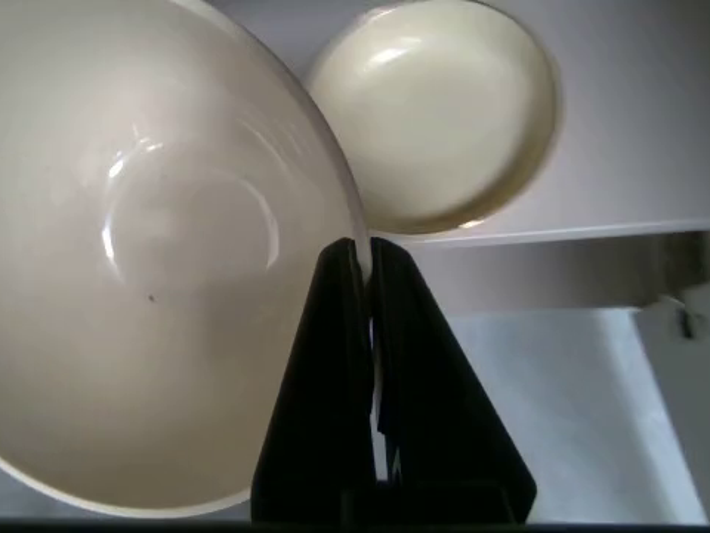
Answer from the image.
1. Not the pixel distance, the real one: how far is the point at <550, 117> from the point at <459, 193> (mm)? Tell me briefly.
Measured point to point, the point at <550, 117> and the point at <459, 193> are 64 millimetres apart.
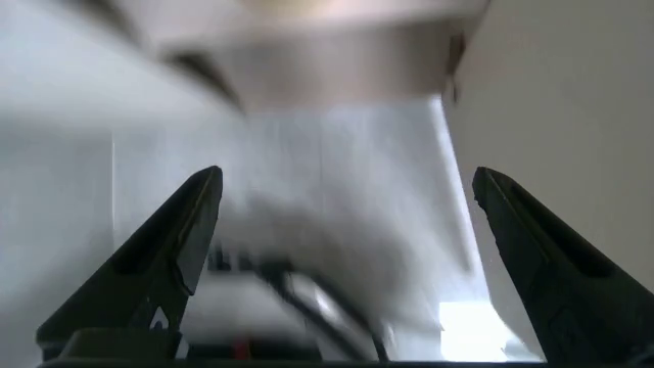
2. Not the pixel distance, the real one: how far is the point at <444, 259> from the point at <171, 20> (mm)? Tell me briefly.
Measured point to point, the point at <444, 259> and the point at <171, 20> are 645 millimetres apart.
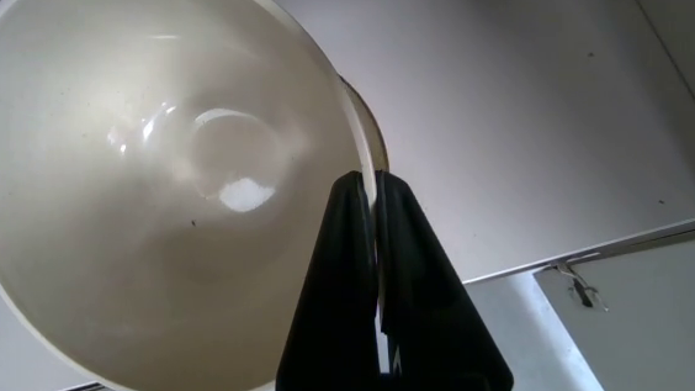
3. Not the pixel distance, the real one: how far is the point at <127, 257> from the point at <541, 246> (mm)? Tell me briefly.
Measured point to point, the point at <127, 257> and the point at <541, 246> are 186 millimetres apart.
